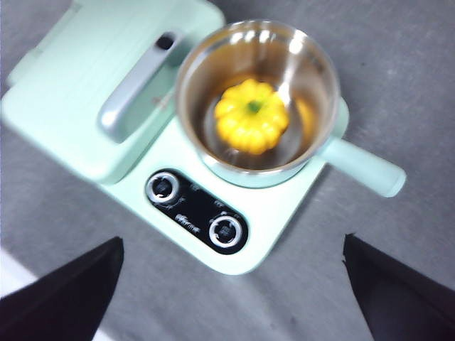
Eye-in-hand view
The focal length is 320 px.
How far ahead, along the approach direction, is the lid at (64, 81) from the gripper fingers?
It's 28.2 cm.
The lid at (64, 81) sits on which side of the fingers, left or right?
Easy: left.
